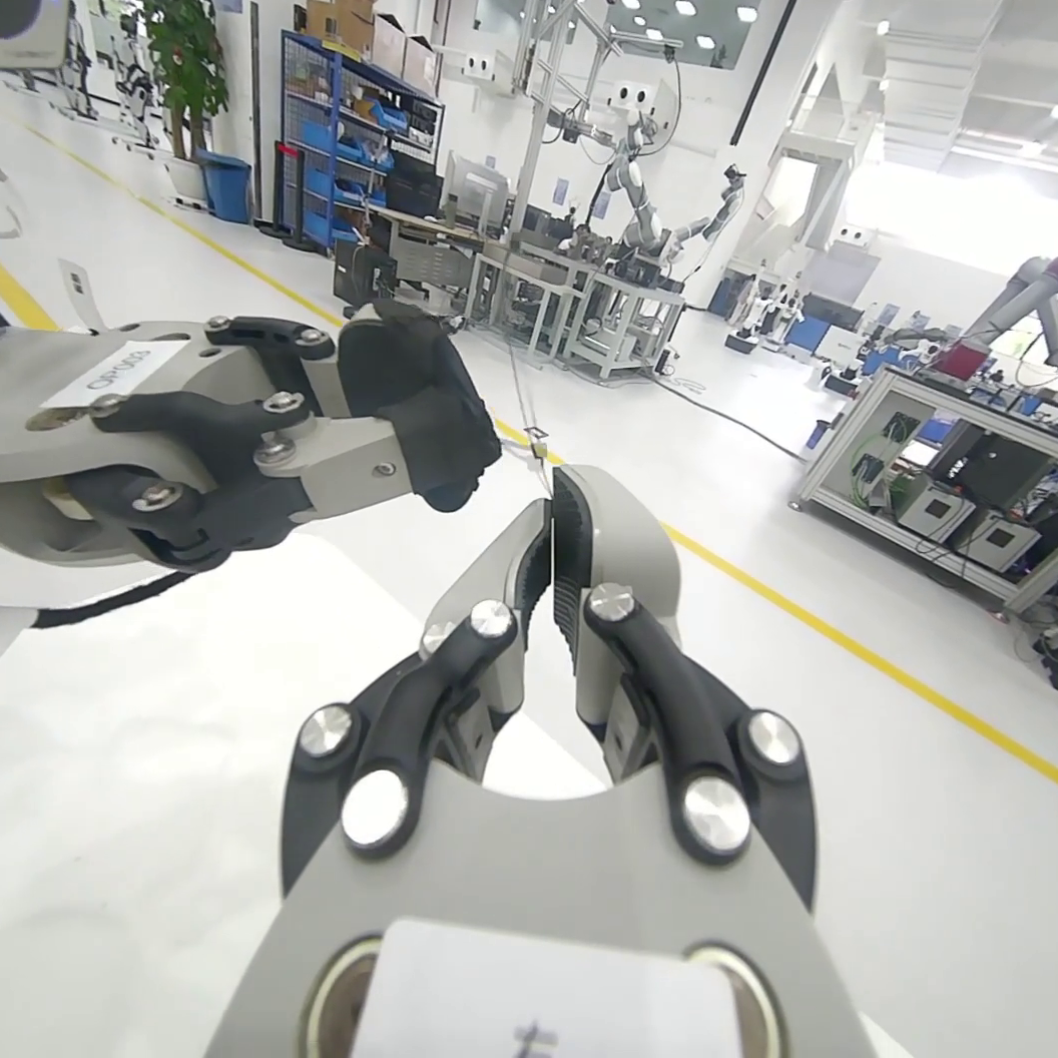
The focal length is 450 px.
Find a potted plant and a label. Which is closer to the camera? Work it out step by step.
Potted plant: at (187, 60), depth ≈ 388.2 cm
Label: at (451, 990), depth ≈ 4.5 cm
Depths: 4.5 < 388.2
Closer to the camera: label
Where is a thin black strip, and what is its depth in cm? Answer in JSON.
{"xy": [731, 144], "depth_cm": 518.3}
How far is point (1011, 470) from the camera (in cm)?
246.8
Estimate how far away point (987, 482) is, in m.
2.54
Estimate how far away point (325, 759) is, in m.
0.07
